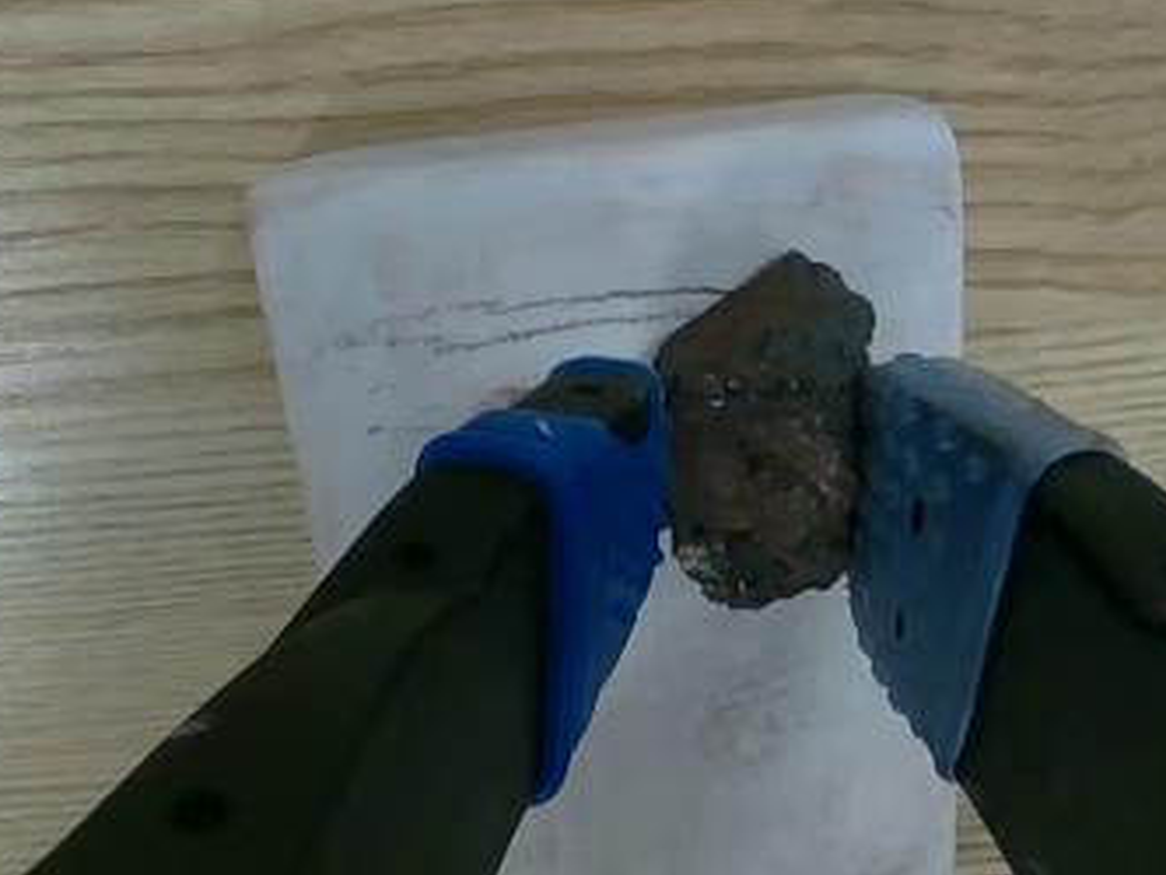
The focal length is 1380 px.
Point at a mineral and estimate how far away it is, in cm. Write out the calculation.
Location: (768, 439)
Edges: (670, 430), (859, 430)
Size in the image = 859 - 670 = 189 px
Physical size ≈ 1.9 cm
Distance = focal length · physical size / size in the image = 1380 · 1.9 / 189 = 13.9 cm
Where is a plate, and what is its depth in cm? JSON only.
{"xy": [526, 253], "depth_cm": 12.2}
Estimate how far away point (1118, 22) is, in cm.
12.5
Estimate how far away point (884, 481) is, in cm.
13.6
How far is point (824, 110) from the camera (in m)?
0.122
